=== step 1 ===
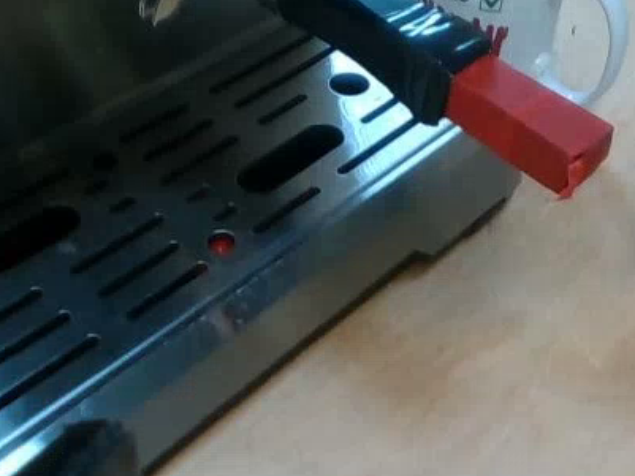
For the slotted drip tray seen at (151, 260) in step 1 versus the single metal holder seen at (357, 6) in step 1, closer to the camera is the single metal holder.
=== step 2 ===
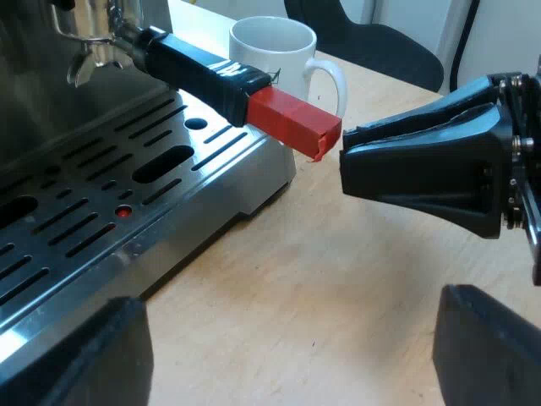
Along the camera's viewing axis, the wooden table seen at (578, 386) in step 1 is 39.6cm out.
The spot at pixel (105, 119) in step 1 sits 42.2cm from the camera.
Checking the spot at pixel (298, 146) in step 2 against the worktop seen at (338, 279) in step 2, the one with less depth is the spot at pixel (298, 146) in step 2.
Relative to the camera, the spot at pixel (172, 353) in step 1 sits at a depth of 33.6cm.
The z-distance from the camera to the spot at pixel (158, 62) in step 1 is 43.6cm.
